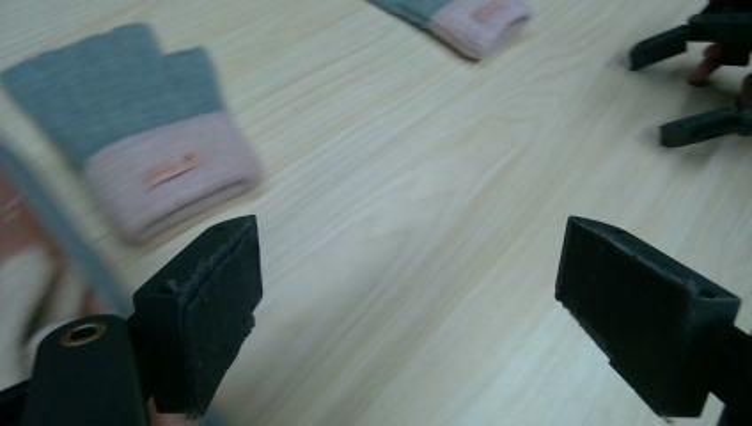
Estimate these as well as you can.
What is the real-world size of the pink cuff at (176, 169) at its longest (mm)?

81 mm

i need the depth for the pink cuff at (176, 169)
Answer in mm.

204 mm

